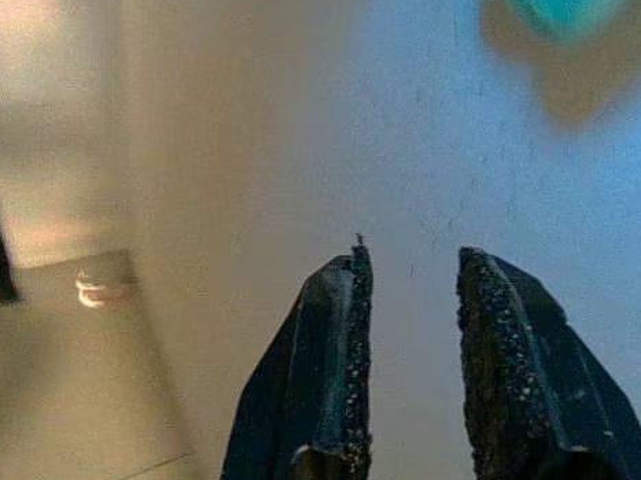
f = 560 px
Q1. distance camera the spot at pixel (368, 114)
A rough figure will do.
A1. Approximately 28cm.

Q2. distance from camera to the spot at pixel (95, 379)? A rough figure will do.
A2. Approximately 86cm.

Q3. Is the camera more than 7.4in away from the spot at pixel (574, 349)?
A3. Nope.

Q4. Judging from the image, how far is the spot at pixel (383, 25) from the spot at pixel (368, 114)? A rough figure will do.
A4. Approximately 4cm.

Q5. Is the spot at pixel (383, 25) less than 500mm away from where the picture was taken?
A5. Yep.

